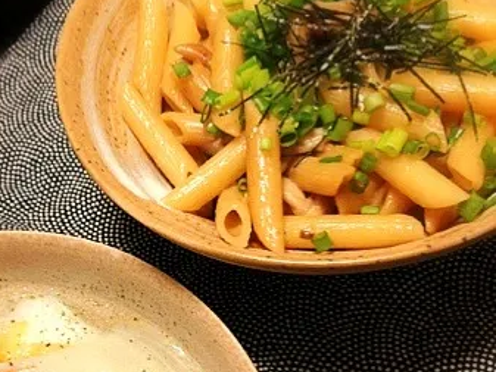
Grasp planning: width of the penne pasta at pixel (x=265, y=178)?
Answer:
Something like 0.010 m.
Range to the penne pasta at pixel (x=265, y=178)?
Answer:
The penne pasta at pixel (x=265, y=178) sits about 0.442 m away.
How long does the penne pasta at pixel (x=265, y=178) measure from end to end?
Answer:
About 0.048 m, I think.
